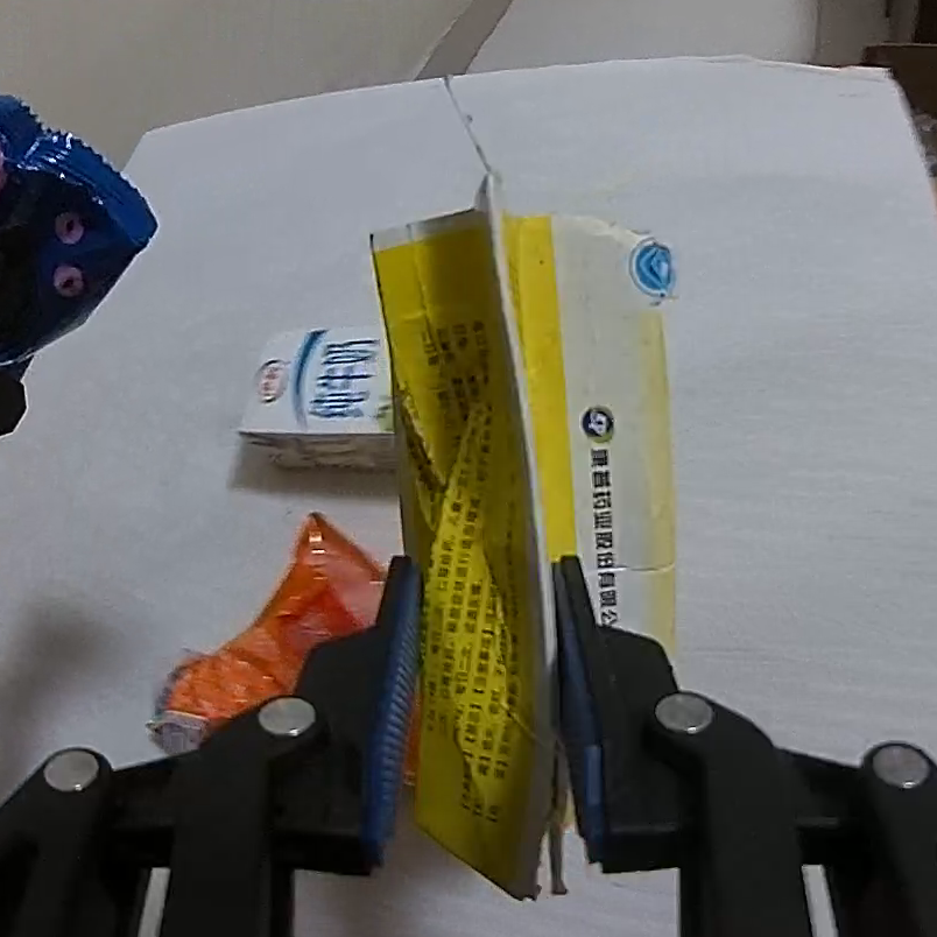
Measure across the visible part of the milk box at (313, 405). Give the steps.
Actual span ≈ 5.8 cm
Endpoints: (307, 330), (318, 464)
Span in the image = sqrt((318 - 307)^2 + (464 - 330)^2) = 134 px
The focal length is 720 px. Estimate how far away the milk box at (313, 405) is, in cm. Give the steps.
Depth = focal length * actual span / span in the image = 720 * 5.8 / 134 = 31.2 cm
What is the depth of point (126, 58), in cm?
58.4
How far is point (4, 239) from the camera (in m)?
0.13
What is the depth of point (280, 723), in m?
0.08
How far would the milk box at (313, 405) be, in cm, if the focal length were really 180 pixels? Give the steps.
Depth = focal length * actual span / span in the image = 180 * 5.8 / 134 = 7.8 cm
